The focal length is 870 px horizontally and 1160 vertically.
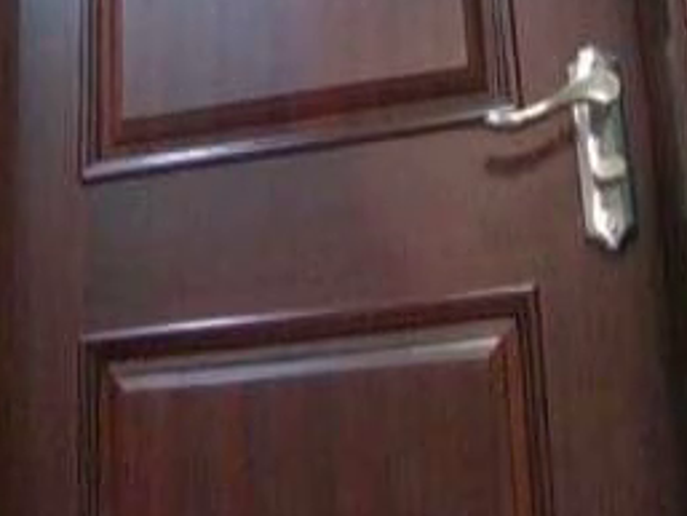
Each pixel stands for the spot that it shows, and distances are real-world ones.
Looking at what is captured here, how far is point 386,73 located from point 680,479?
387mm

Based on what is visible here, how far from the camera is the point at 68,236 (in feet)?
2.895

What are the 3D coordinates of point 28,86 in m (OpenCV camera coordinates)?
(-0.344, -0.140, 0.918)

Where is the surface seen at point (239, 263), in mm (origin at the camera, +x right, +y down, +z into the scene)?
(-105, 4, 856)

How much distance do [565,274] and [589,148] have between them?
0.296 feet

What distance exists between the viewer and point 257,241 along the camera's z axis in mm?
858

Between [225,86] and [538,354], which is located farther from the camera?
[225,86]

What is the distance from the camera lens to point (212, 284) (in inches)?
33.68

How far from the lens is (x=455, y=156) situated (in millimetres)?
848

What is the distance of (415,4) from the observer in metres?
0.882

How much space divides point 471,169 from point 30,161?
458 millimetres

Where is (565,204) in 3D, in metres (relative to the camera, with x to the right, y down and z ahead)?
(0.203, -0.037, 0.828)

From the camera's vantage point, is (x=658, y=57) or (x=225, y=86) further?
(x=225, y=86)

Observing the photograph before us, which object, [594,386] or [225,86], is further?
[225,86]

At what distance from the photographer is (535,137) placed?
0.842 meters

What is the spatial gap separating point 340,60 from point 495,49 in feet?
0.497

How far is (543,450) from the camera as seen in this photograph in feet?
2.597

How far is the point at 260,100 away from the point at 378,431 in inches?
10.93

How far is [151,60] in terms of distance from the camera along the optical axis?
0.908m

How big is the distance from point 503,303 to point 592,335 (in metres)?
0.080

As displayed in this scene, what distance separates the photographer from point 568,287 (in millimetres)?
814
